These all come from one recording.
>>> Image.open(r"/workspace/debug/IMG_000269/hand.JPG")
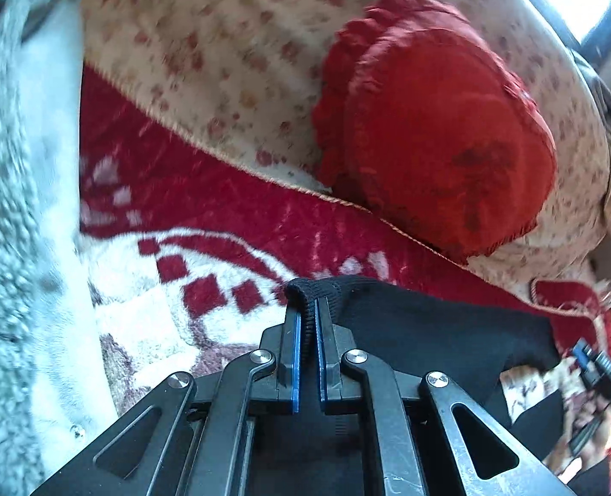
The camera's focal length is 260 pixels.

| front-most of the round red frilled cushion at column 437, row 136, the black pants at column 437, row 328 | black pants |
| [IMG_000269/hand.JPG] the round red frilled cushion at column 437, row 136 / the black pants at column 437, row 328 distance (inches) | 7.4 |
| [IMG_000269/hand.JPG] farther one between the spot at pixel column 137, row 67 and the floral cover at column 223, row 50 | floral cover at column 223, row 50 |
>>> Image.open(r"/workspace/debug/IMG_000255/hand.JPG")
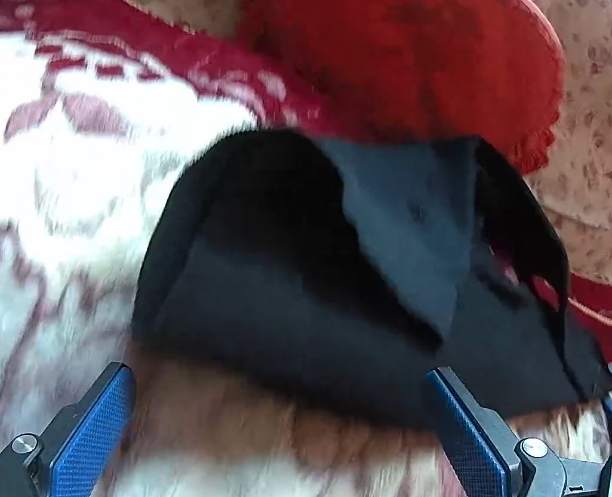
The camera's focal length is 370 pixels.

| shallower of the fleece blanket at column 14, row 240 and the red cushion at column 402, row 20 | fleece blanket |
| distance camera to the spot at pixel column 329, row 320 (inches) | 5.7 |
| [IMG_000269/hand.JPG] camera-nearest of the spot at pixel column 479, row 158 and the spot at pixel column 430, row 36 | spot at pixel column 430, row 36 |
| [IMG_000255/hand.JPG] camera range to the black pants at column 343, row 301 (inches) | 6.1 |
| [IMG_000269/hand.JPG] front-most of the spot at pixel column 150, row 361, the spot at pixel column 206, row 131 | spot at pixel column 150, row 361 |
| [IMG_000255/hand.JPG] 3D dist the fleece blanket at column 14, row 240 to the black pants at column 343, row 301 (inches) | 5.6 |
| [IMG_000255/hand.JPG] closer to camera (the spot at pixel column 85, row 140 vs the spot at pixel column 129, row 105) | spot at pixel column 85, row 140 |
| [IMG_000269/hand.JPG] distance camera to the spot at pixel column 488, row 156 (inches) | 9.4 |
